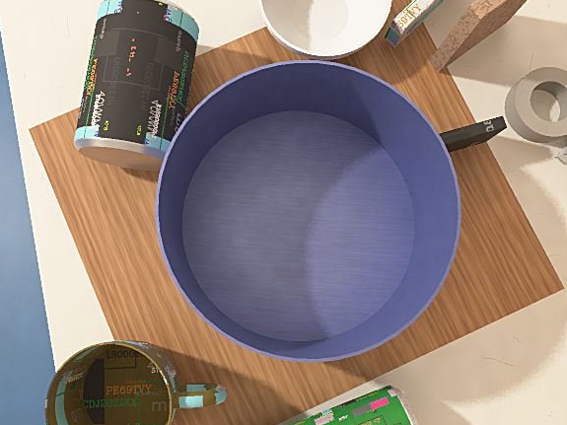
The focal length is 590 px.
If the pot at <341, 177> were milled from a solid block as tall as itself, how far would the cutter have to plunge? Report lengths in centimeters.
8.6 cm

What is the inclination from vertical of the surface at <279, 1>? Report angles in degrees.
52°

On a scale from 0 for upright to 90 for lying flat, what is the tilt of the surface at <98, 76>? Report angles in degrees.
56°

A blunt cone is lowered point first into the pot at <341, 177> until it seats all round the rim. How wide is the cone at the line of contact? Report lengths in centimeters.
18.2 cm

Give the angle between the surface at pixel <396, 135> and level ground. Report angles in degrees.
87°

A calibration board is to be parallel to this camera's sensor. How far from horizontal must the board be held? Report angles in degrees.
9°

